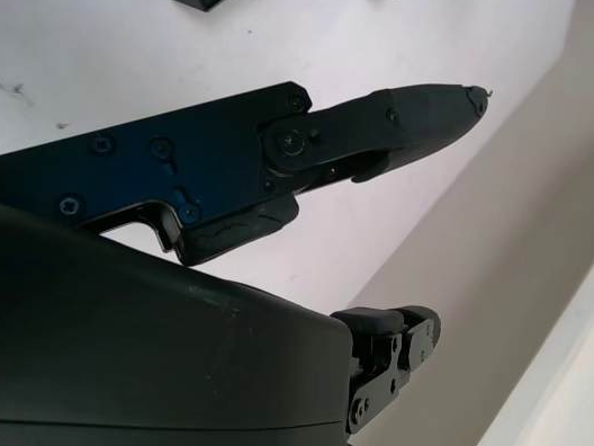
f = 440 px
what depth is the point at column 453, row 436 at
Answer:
29.0 inches
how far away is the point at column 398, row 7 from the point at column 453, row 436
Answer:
26.5 inches
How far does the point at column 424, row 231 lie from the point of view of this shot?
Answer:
32.3 inches
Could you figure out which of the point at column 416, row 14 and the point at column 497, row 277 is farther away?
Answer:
the point at column 497, row 277
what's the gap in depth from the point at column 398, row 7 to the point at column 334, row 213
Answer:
4.9 inches
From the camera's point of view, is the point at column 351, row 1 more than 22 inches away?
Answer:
no
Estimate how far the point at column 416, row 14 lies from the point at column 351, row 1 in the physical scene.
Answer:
4.4 inches
